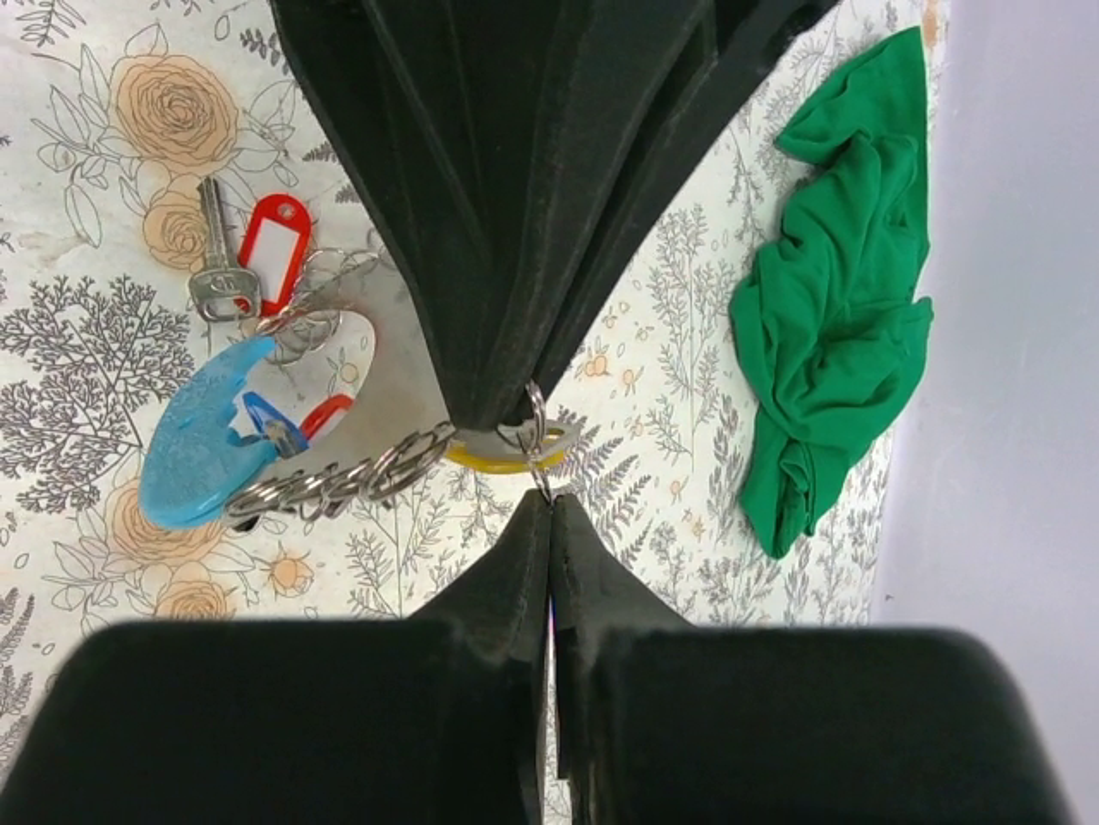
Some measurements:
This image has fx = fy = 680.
Prompt: Nudging the red tag at (280,227) so it sits further from the image's vertical centre line means moving it which way, right or left?
A. left B. right
Response: A

Prompt: Turn this picture through a half turn: is the green cloth at (830,327) then on the left or right of it?
A. left B. right
Response: A

Prompt: Which way should the camera turn, right or left, for the red tag at (280,227) to still be visible after whatever is at the centre of the current view has left the frame?
A. left B. right
Response: A

